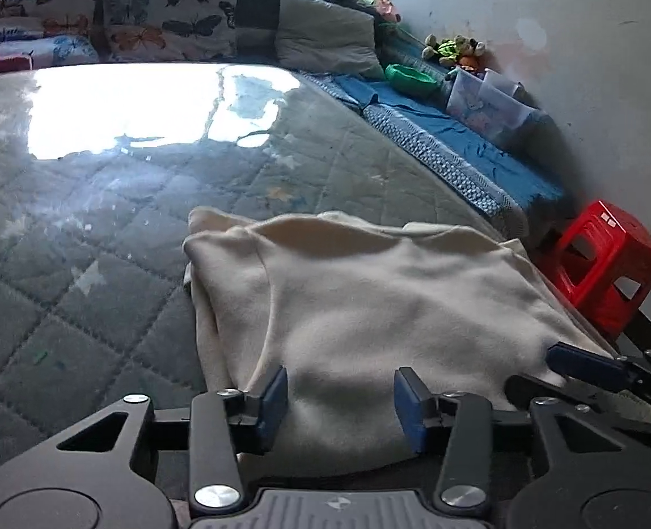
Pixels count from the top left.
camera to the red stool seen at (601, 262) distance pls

1.223 m

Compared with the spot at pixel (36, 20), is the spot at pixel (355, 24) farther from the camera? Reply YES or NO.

YES

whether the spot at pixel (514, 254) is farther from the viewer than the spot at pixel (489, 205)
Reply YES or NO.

NO

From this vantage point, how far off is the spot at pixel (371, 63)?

2.043 m

